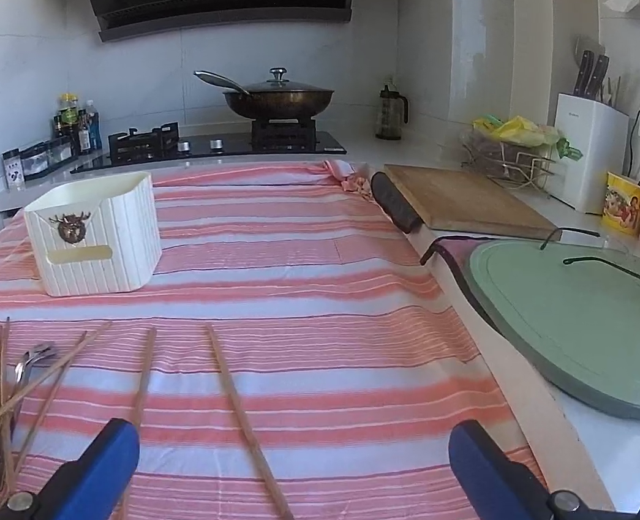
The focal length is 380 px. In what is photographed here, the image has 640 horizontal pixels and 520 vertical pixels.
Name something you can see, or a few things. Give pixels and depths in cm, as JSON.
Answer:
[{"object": "box", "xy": [97, 233], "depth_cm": 39.2}, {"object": "wooden cutting board", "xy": [464, 196], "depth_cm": 56.8}, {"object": "green board", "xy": [599, 326], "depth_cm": 27.0}, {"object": "lidded wok", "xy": [277, 97], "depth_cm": 94.1}]

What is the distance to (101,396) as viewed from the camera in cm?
27.4

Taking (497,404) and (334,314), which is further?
(334,314)

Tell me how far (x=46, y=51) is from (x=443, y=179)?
1.39 meters

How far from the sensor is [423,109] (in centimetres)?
106.4

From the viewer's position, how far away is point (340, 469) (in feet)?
0.76

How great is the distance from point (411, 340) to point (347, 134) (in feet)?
3.53

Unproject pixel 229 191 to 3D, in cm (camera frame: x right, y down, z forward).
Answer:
(-19.2, -15.1, 79.3)

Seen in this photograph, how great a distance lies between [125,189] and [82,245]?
12.4 cm

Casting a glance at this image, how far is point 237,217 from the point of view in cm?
65.3

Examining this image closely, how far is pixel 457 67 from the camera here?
0.85m

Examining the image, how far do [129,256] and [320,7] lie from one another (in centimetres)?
113.4

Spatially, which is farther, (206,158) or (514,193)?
(206,158)

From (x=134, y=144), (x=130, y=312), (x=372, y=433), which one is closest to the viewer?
(x=372, y=433)

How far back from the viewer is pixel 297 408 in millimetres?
283

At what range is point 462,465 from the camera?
95 millimetres

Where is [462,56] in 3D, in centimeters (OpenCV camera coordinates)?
(37.6, -54.1, 83.4)

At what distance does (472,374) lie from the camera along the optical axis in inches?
12.20
